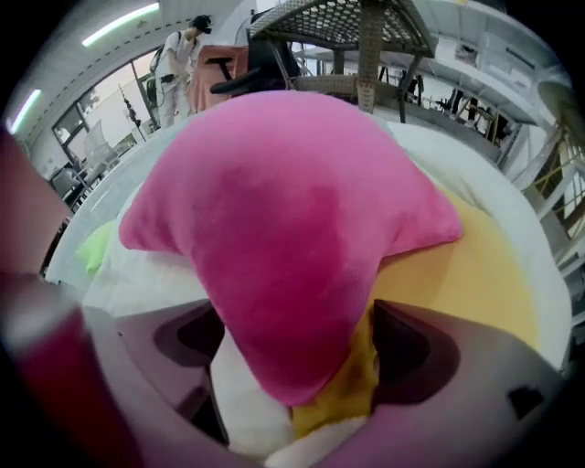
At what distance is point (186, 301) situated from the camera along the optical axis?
121 mm

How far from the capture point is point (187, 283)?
0.13m

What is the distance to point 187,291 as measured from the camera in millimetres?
126
